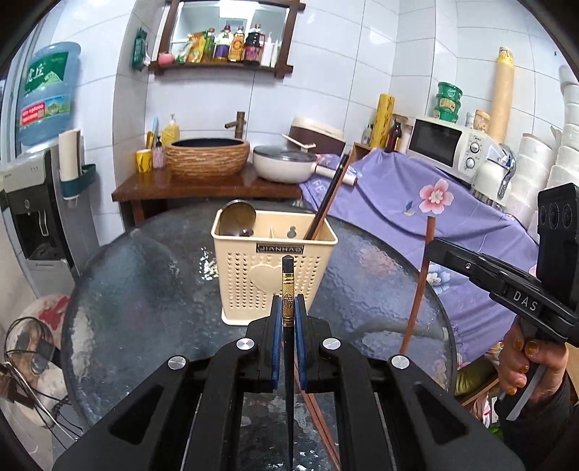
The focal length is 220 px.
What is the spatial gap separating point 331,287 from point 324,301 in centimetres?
4.5

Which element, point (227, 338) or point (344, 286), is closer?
point (227, 338)

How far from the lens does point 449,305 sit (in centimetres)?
57.4

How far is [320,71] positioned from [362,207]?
870 millimetres

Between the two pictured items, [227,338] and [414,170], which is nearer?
[227,338]

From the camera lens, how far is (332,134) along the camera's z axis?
3.371 feet

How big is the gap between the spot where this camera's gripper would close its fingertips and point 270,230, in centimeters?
18.2

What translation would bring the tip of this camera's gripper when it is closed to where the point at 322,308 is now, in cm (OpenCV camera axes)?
(5.8, 7.5, 23.7)

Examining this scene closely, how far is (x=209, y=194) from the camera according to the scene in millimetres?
791

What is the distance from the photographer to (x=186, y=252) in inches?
17.33

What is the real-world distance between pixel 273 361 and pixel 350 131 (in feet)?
4.80

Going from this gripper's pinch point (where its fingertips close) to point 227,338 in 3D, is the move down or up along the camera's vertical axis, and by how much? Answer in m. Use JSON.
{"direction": "down", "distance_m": 0.100}

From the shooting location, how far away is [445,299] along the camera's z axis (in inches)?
23.65

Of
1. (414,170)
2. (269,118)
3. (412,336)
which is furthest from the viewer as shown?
(269,118)

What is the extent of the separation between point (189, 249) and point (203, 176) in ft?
1.50

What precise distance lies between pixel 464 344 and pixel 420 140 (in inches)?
37.52

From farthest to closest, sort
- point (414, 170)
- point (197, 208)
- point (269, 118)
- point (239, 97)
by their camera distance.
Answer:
point (269, 118)
point (239, 97)
point (414, 170)
point (197, 208)

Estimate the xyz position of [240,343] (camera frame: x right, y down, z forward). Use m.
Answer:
(-0.019, 0.039, 0.079)

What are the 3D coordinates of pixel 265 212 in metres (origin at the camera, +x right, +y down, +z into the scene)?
(-0.032, -0.041, 0.291)

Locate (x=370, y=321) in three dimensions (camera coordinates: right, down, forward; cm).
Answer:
(14.0, 13.5, 35.1)

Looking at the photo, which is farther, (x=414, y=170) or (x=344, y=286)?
(x=414, y=170)

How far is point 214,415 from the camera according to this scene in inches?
1.73

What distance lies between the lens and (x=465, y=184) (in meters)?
0.70

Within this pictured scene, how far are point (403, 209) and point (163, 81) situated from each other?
1.35 m

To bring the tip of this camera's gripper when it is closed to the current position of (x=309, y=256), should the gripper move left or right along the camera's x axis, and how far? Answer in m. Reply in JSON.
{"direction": "right", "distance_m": 0.024}

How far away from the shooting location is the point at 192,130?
1.01 meters

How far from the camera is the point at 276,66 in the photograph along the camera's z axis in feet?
2.94
